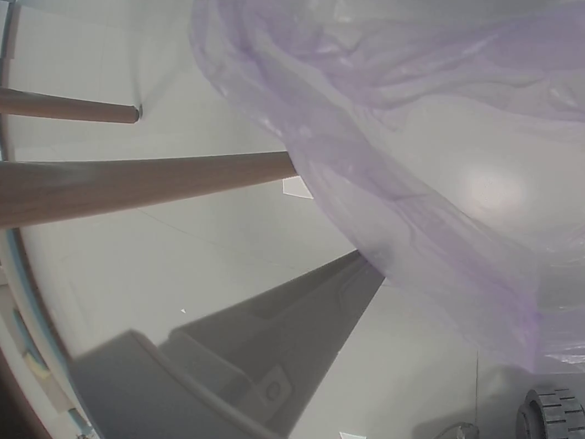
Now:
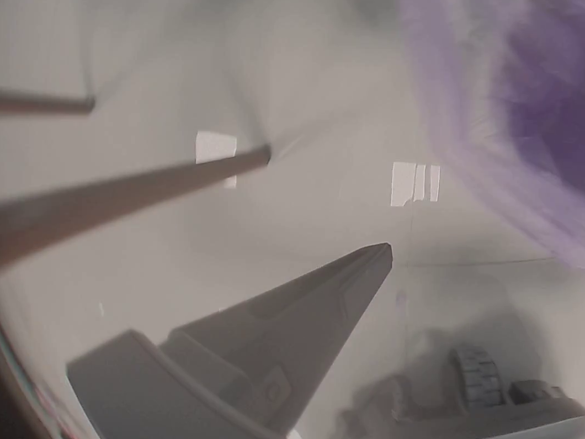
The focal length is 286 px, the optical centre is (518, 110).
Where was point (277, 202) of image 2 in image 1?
[326, 211]
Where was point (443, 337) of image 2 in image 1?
[523, 375]
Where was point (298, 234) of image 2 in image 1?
[350, 250]
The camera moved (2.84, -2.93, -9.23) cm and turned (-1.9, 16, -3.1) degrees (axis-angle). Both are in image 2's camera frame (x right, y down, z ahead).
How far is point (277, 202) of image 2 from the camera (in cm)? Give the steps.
In image 1: (326, 211)
Lens distortion: too large to triangulate
Estimated depth ≈ 30.2 cm
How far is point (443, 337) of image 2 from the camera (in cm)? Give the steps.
In image 1: (523, 375)
Lens distortion: too large to triangulate
Estimated depth ≈ 40.2 cm
